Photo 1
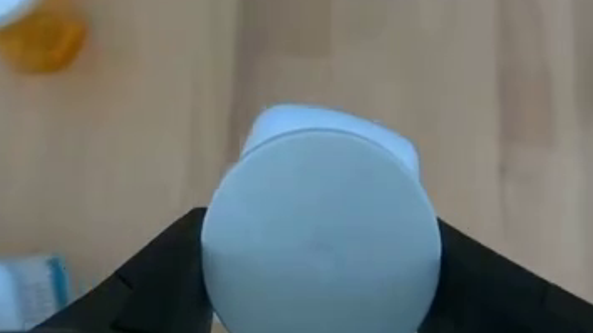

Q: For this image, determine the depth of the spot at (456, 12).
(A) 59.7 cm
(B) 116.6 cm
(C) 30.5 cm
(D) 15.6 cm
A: (C)
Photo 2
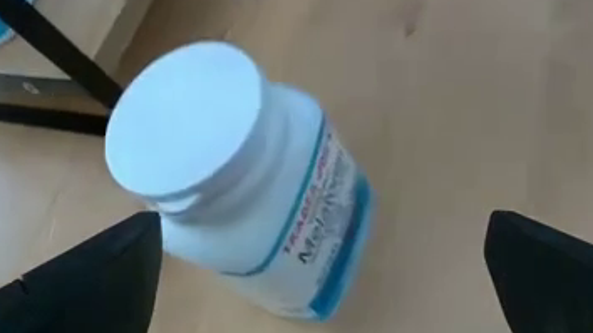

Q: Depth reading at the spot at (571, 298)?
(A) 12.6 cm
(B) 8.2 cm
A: (B)
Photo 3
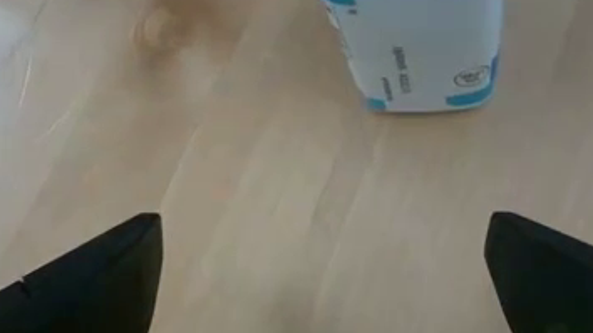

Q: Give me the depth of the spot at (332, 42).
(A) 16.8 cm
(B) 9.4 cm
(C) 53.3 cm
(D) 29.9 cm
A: (A)
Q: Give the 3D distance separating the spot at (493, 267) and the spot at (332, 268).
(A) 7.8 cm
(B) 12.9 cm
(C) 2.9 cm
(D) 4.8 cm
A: (D)
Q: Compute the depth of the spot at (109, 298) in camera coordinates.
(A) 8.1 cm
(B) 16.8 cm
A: (A)
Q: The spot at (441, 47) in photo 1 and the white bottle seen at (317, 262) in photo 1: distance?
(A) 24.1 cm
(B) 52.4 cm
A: (A)
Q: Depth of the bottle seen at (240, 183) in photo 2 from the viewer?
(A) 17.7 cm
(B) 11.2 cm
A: (B)
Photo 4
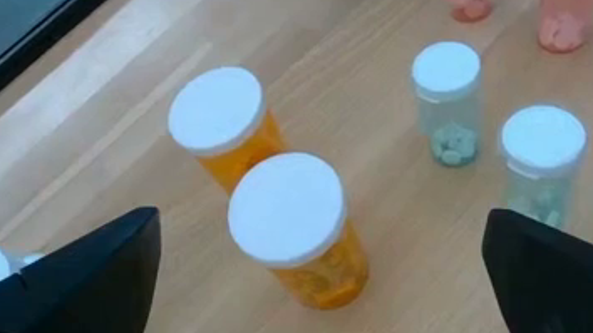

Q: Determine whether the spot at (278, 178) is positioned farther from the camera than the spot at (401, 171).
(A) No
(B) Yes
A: (A)
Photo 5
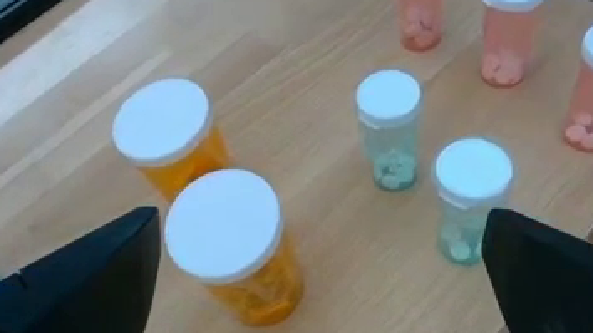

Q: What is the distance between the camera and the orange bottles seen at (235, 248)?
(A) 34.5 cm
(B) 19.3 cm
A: (B)
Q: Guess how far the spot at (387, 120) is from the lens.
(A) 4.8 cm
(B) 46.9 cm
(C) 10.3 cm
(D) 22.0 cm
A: (D)
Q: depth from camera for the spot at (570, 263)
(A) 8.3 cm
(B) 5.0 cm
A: (A)
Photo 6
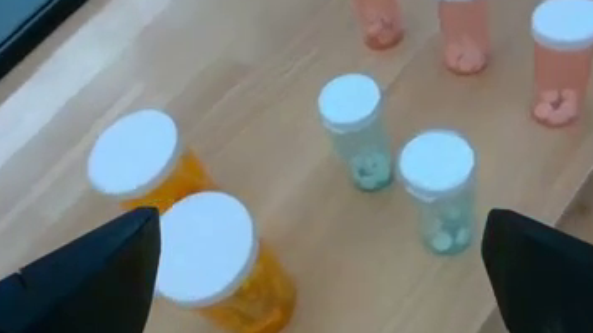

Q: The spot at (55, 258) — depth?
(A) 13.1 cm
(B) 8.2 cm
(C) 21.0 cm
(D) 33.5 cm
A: (B)
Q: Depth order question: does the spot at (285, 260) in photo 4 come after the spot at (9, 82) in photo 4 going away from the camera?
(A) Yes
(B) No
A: (B)
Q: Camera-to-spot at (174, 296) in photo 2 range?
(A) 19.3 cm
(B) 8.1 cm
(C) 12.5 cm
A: (A)
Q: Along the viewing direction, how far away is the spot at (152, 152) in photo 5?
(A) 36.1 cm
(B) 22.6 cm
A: (B)
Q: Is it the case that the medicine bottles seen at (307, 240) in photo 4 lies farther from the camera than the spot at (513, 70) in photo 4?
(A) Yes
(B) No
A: (B)
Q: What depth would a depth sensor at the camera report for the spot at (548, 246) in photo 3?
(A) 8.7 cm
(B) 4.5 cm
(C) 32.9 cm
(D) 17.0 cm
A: (A)
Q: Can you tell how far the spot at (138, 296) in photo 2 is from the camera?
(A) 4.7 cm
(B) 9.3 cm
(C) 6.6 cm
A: (B)
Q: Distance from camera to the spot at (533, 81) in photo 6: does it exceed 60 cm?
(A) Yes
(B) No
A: (B)
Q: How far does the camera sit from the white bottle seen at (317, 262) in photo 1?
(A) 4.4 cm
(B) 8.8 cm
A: (B)
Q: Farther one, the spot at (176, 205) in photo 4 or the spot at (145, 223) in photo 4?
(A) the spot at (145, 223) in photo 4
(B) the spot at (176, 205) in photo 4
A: (B)
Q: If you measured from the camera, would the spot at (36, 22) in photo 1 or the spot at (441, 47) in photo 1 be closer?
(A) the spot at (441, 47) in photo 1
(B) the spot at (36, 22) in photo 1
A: (B)
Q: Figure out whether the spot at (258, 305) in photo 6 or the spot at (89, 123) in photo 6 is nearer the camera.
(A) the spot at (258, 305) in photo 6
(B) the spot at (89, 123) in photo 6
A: (A)
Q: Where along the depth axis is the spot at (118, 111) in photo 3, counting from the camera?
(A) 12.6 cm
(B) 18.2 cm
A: (B)
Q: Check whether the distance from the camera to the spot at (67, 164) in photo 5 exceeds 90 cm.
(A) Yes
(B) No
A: (B)
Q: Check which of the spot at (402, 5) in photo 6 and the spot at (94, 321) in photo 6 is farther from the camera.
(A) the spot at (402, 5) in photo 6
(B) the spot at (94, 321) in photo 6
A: (A)
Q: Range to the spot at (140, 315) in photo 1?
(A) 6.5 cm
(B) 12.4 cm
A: (A)
